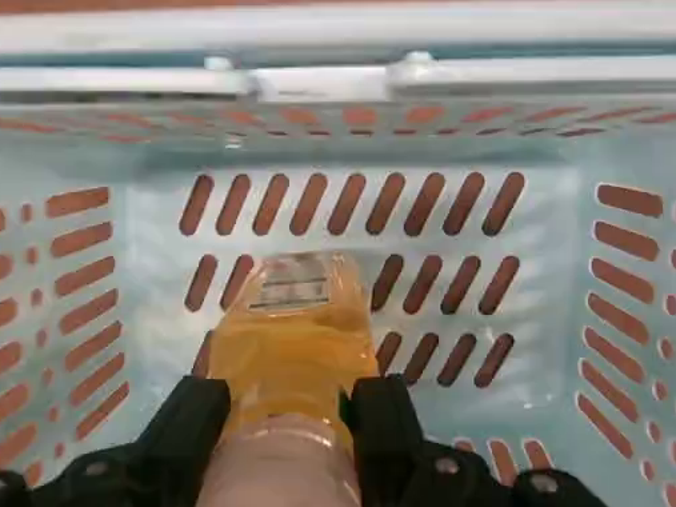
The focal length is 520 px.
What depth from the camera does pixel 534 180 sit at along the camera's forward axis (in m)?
0.285

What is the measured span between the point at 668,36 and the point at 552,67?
23 mm

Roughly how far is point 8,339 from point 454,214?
226mm

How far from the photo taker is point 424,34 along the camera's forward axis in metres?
0.106

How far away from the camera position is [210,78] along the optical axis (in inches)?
4.49

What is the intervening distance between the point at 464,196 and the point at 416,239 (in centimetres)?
3.6

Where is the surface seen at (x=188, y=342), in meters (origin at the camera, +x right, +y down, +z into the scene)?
(-0.092, 0.055, 0.318)

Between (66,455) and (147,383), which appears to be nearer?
(66,455)

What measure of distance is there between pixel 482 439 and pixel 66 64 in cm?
28.4

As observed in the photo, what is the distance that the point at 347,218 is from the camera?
29.6cm

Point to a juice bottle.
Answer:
(288, 344)

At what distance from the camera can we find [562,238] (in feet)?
0.949

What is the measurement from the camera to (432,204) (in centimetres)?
29.2

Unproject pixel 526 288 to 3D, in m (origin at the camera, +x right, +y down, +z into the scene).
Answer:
(0.108, 0.020, 0.300)

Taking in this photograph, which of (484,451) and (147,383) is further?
(147,383)

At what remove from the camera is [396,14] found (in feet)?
0.347

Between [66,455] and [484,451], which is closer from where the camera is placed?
[66,455]

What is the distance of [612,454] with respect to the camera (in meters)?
0.255
